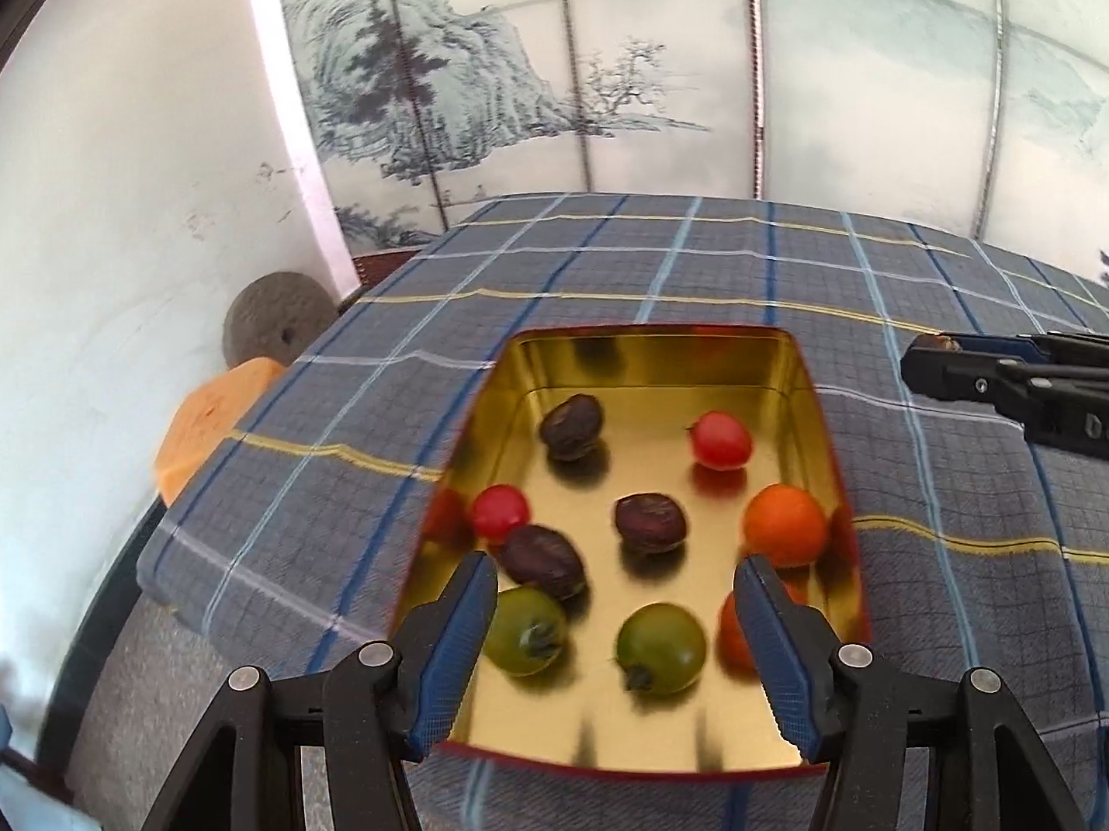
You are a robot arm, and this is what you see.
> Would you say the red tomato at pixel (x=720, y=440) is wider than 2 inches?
nope
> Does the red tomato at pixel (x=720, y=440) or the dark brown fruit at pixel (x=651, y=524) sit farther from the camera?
the red tomato
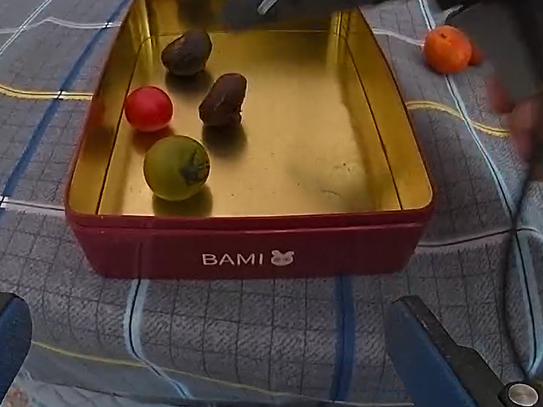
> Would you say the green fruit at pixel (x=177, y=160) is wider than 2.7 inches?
nope
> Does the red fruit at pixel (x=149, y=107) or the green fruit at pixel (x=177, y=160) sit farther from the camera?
the red fruit
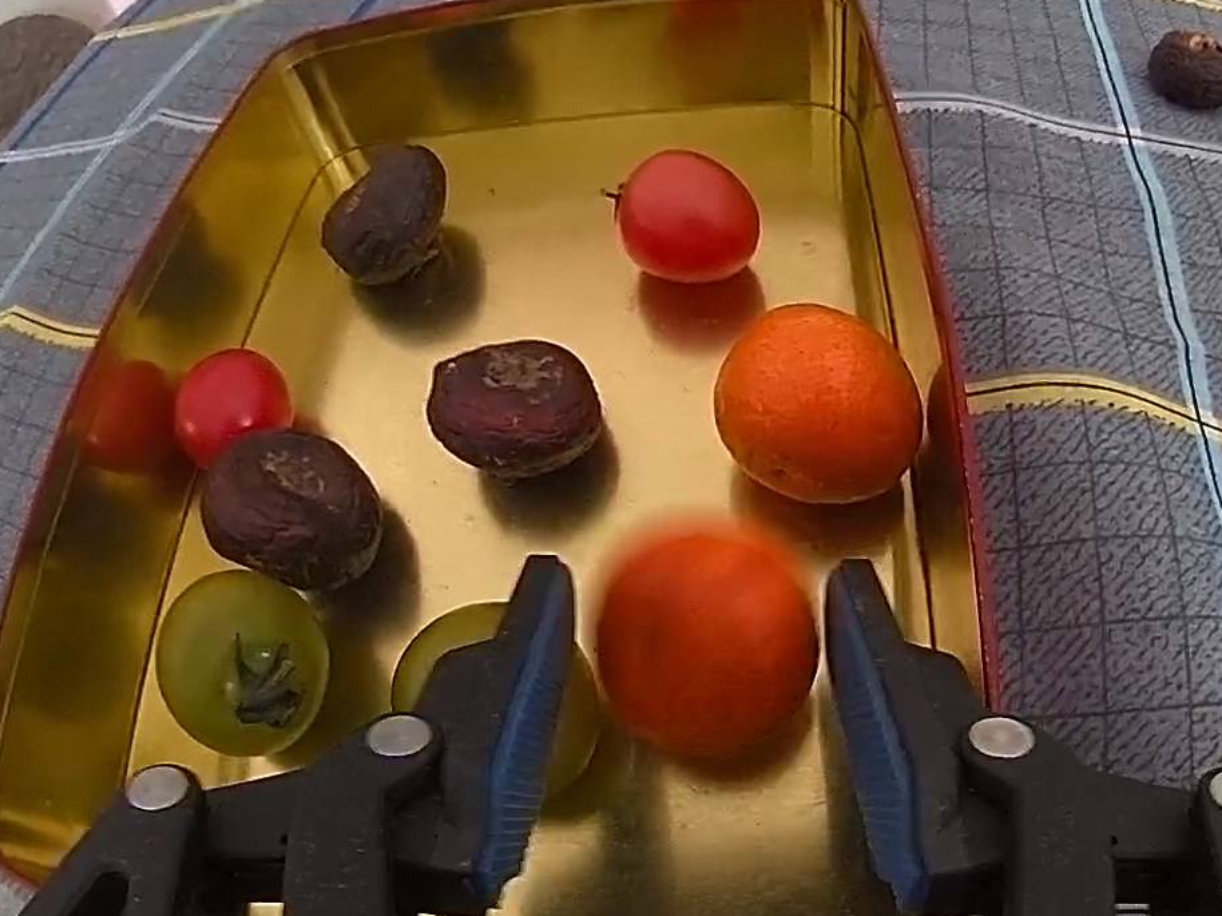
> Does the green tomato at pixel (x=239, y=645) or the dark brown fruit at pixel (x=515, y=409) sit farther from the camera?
the dark brown fruit
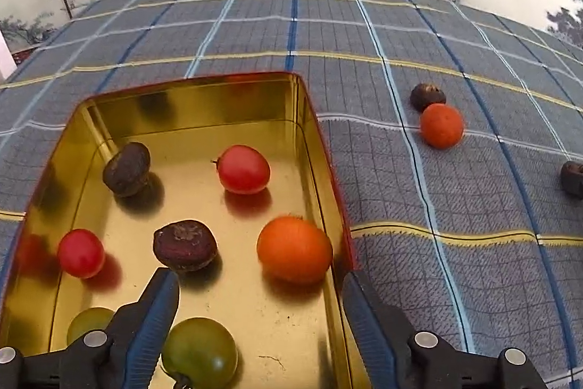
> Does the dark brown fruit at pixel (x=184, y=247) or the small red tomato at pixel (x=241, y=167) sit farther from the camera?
the small red tomato
